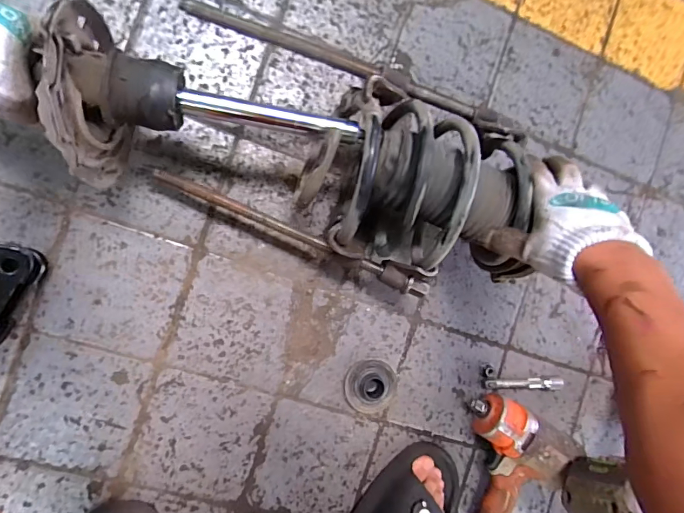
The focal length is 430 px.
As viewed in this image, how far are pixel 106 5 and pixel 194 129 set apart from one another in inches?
6.80

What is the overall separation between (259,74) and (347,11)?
151mm

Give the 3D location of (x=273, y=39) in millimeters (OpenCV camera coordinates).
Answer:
(-66, -210, 412)

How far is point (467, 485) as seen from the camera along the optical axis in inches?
24.44

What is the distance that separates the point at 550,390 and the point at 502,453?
132 mm

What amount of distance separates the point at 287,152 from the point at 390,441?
42.4cm

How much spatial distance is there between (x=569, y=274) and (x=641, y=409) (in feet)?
0.425

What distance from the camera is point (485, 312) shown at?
0.628 m

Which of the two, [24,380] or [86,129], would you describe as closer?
[86,129]

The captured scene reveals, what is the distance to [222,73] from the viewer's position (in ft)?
1.782

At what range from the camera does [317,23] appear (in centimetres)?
56.9

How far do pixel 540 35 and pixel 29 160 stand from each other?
2.386 ft

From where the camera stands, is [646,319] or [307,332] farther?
[307,332]

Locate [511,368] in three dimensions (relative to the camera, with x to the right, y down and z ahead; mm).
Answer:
(255, 168, 640)

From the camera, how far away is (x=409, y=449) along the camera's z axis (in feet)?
1.956

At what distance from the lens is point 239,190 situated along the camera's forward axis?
0.548 metres

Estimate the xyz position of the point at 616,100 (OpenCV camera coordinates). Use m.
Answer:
(0.449, -0.256, 0.696)

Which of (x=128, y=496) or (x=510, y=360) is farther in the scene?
(x=510, y=360)

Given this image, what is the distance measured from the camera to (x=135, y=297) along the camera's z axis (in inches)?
20.78

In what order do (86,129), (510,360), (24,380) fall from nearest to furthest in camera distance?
(86,129) → (24,380) → (510,360)

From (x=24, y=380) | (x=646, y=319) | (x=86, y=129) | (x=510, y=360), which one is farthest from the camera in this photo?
(x=510, y=360)

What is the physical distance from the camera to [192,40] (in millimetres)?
534

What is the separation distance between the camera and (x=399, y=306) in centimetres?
59.7
